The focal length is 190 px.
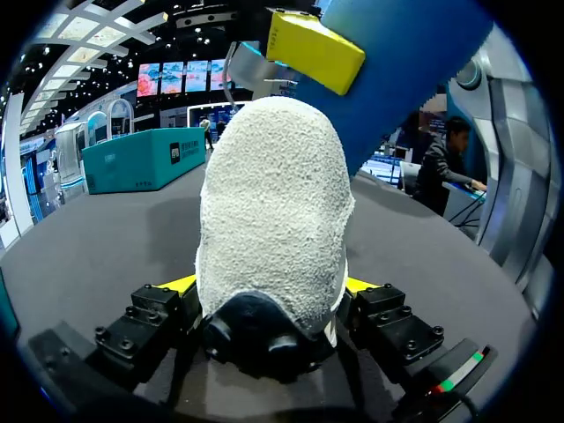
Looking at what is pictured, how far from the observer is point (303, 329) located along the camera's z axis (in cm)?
5.3

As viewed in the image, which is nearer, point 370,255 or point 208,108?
point 370,255

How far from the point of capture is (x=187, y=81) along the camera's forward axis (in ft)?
13.20

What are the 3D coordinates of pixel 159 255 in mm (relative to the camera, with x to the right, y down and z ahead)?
(-124, 47, 168)

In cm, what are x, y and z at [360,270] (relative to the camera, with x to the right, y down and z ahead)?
(8.1, 5.7, 15.9)

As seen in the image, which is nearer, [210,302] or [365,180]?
[210,302]

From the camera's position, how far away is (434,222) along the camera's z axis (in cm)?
25.2

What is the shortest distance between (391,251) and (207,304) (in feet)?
0.67

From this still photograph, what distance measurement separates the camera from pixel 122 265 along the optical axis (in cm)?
14.1

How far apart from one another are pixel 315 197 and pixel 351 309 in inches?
2.46

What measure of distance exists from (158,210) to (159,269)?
0.528 ft

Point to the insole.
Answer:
(397, 71)

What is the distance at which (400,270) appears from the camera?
15.2 centimetres

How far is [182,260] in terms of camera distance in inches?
6.48

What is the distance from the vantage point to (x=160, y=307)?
0.06 metres

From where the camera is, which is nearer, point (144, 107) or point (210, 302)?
point (210, 302)

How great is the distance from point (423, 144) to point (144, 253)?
15.874ft

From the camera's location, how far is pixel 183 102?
14.315 ft
